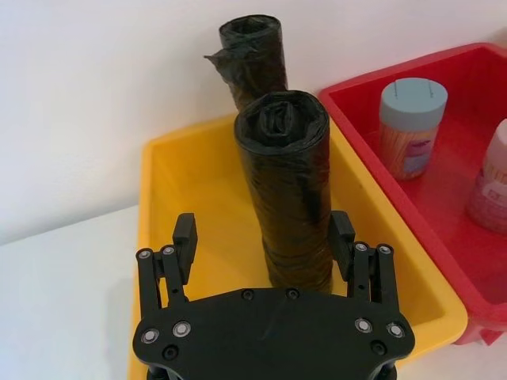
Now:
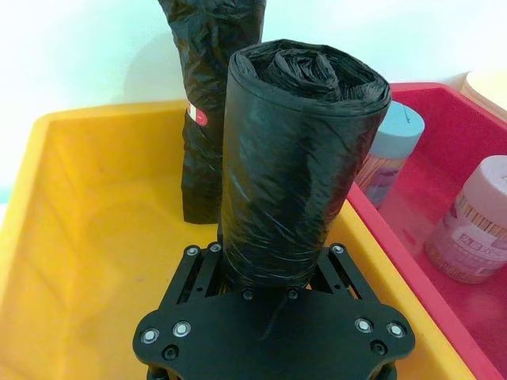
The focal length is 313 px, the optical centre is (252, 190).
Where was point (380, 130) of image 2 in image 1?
[401, 110]
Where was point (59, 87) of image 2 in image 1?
[153, 121]
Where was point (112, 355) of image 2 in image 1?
hidden
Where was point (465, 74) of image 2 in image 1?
out of view
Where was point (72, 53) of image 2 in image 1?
[158, 96]
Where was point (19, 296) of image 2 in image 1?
hidden
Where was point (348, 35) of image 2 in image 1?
[369, 27]
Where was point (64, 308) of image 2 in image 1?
hidden
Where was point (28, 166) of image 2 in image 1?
[144, 181]
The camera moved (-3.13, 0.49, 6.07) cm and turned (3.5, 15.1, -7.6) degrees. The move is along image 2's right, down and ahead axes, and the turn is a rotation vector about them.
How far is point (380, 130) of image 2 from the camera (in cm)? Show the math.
Match in image 1: (401, 110)
Lens distortion: small
Without the rotation = (401, 110) rotated by (-3.5, -15.1, 7.6) degrees = (315, 149)
Disparity in x = 315 - 380 = -65 px
Pixels from centre = 315 - 252 = 63 px
Depth = (focal length * move right - pixels from centre * move ahead) / disparity = (313 * (-3.13) - 63 * 6.07) / (-65) = (-979.69 - 382.41) / (-65) = -1362.1 / (-65) = 21.0 cm
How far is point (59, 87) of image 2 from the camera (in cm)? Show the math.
Match in image 1: (153, 121)
Lens distortion: small
Without the rotation = (153, 121) rotated by (-3.5, -15.1, 7.6) degrees = (64, 114)
Disparity in y = 114 - 87 = 27 px
Pixels from centre = 114 - 190 = -76 px
Depth = (focal length * move down - pixels from centre * move ahead) / disparity = (313 * 0.49 - (-76) * 6.07) / 27 = (153.37 - (-461.32)) / 27 = 614.69 / 27 = 22.8 cm
